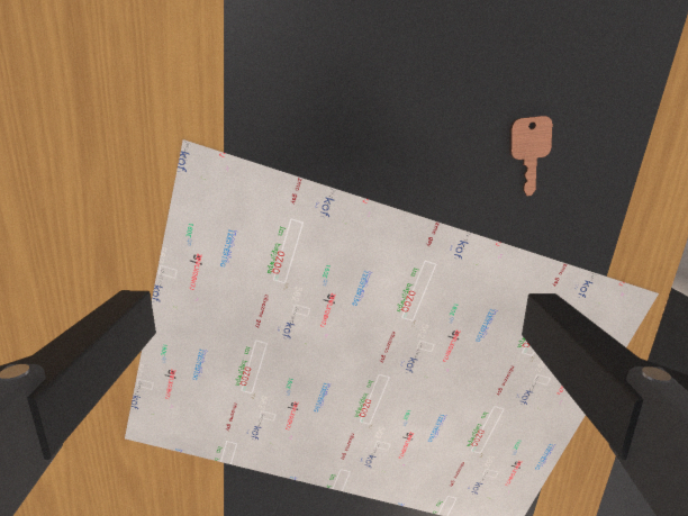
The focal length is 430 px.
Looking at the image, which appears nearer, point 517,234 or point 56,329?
point 517,234

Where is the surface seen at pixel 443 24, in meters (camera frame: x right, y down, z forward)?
(0.050, -0.118, 0.215)

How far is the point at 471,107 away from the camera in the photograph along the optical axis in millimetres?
228

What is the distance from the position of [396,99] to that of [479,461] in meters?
0.252

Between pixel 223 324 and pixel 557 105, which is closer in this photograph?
pixel 557 105

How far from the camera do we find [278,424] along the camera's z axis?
293mm

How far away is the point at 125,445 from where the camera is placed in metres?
0.300

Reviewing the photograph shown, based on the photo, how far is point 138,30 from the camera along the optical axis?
21.7 centimetres

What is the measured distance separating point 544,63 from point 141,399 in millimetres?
317

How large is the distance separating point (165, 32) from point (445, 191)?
168 mm

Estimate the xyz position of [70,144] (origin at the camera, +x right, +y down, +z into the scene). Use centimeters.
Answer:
(-14.9, -6.2, 23.5)

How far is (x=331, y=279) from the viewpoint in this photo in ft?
0.851

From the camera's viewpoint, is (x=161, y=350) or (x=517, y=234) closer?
(x=517, y=234)

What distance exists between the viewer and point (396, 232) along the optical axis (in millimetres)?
250

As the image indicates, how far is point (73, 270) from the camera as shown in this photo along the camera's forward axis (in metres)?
0.258

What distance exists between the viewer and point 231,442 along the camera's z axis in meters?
0.298
